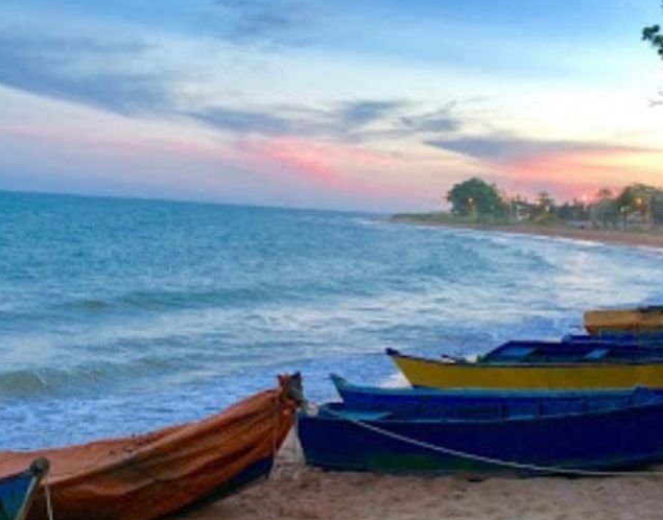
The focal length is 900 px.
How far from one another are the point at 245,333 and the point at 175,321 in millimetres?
3025

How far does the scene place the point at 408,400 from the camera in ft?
31.0

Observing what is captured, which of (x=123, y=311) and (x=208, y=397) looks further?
(x=123, y=311)

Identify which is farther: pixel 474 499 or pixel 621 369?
pixel 621 369

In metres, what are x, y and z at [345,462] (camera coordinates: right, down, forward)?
(0.14, 2.10, 9.20)

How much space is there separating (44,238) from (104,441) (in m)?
57.6

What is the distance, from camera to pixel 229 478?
7.98 m

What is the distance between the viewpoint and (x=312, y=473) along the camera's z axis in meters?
9.53

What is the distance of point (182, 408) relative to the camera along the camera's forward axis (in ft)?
45.4

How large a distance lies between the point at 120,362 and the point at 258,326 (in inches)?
260

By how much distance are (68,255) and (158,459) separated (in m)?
44.0

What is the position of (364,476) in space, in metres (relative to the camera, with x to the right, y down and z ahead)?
(0.34, 2.24, 9.14)

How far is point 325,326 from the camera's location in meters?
24.7

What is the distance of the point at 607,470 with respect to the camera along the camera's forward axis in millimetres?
8509

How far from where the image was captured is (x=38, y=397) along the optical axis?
49.4 ft

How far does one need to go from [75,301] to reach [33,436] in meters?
15.5

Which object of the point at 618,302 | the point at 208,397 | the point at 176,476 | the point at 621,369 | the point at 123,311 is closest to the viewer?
the point at 176,476

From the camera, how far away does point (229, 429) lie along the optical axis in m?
7.88

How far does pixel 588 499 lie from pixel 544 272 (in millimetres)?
45025

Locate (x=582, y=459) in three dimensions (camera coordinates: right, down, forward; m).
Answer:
(2.43, 1.94, 8.49)

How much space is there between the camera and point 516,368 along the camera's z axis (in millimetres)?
10589

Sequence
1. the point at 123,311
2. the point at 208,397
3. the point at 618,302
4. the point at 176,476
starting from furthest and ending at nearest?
the point at 618,302
the point at 123,311
the point at 208,397
the point at 176,476

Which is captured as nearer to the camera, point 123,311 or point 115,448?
point 115,448
